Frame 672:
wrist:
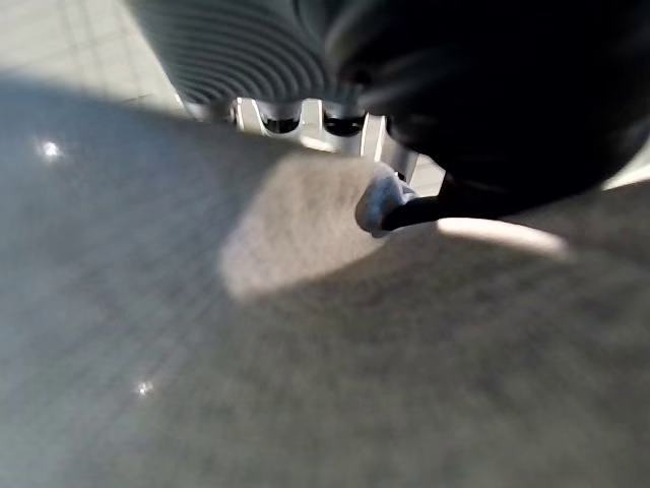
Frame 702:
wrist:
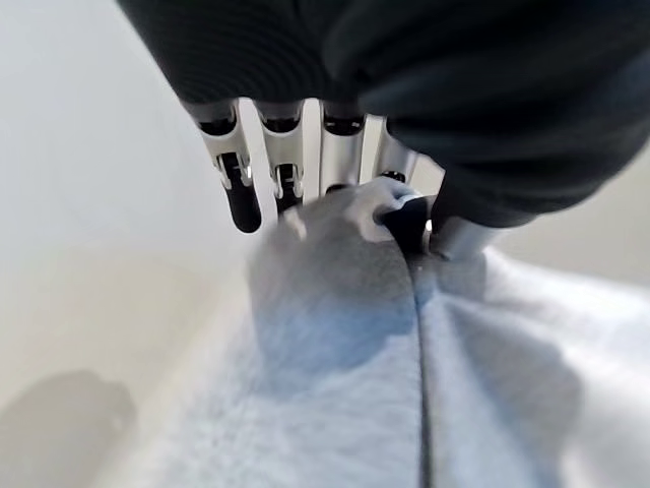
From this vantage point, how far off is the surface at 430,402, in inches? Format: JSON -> {"answer_in": 2.5}
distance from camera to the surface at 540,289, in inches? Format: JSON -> {"answer_in": 3.4}
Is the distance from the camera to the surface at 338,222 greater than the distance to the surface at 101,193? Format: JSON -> {"answer": false}
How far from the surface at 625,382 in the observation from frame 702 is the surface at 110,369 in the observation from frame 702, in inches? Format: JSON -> {"answer_in": 8.5}
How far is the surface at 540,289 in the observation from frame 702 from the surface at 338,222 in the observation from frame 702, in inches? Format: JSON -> {"answer_in": 2.2}
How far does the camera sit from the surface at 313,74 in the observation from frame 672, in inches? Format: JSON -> {"answer_in": 3.0}
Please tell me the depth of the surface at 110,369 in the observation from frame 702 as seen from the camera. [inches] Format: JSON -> {"answer_in": 6.8}
